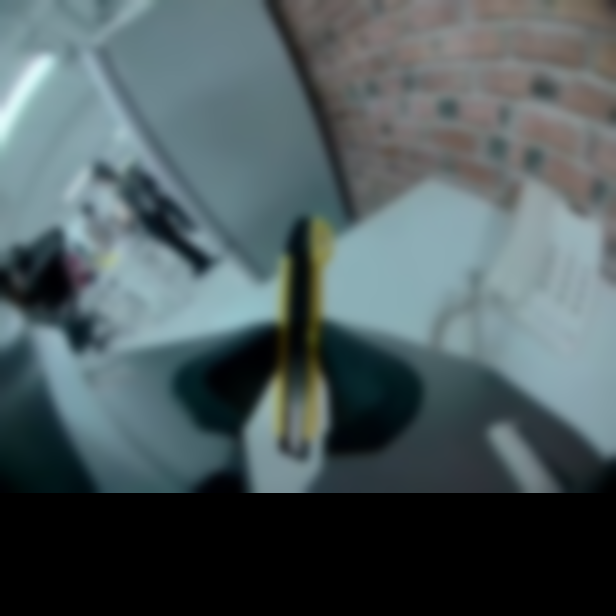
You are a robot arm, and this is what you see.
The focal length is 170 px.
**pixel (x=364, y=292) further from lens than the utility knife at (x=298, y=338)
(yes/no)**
Yes

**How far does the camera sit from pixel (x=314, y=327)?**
10.6 centimeters

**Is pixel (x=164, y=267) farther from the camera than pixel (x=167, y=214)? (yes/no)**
Yes

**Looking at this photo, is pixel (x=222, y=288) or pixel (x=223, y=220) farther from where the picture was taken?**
Pixel (x=222, y=288)

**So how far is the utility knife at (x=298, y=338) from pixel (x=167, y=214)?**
182.9 centimeters

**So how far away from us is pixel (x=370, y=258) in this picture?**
29.8 centimeters

